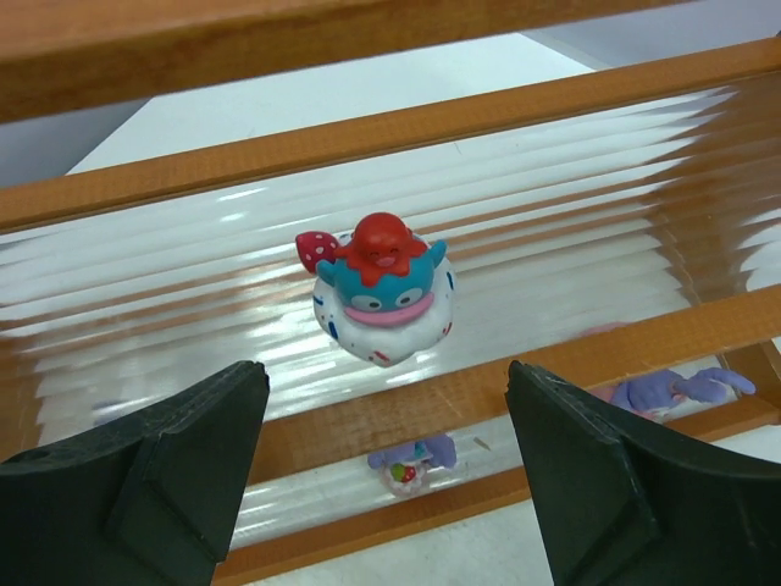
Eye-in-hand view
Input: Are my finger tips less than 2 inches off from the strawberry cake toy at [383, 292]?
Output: Yes
